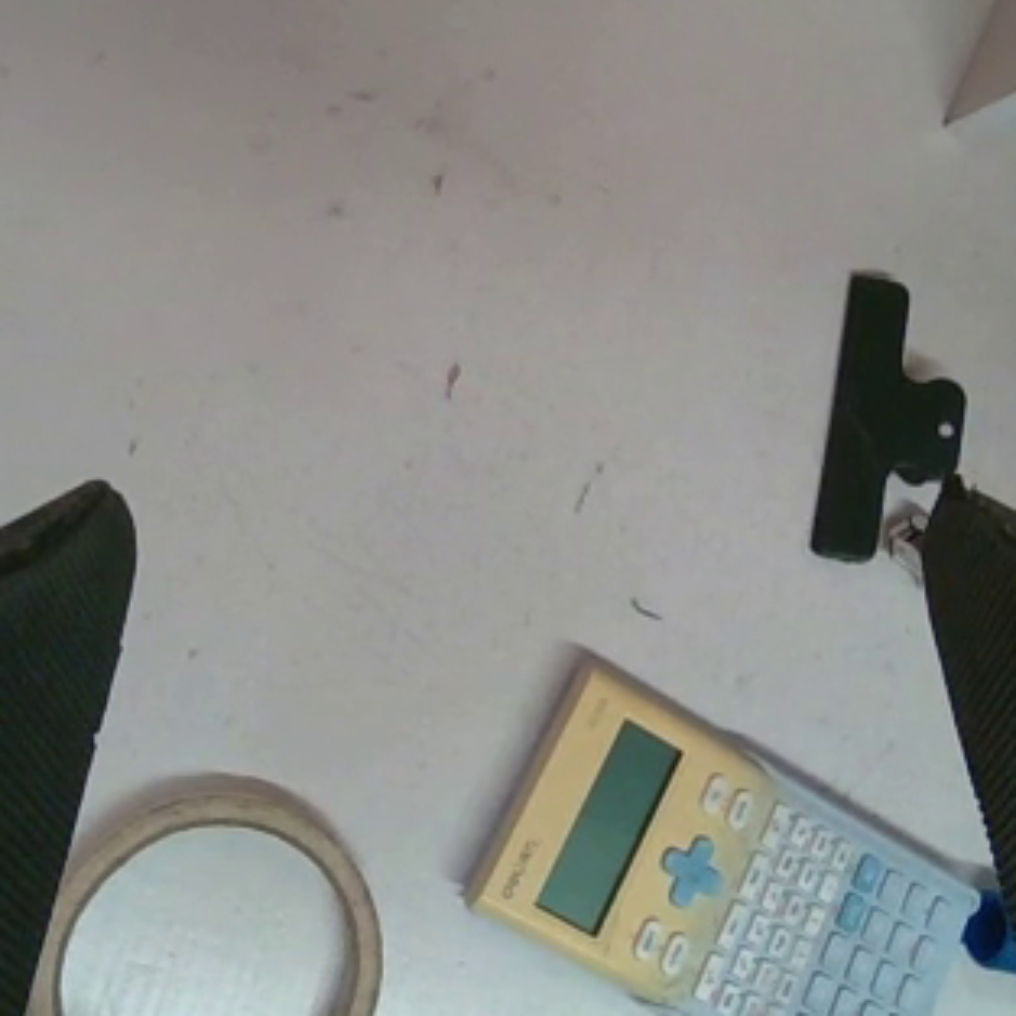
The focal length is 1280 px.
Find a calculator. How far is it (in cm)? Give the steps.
Pixel: (744, 904)
Edge pixels: (669, 1014), (797, 784)
Apparent size = √((797 - 669)² + (1014 - 784)²) = 263 px
Real size ≈ 7.8 cm
Distance from the camera = focal length × real size / apparent size = 1280 × 7.8 / 263 = 38.0 cm
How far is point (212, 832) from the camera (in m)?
0.353
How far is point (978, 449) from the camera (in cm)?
46.7
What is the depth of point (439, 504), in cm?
39.1
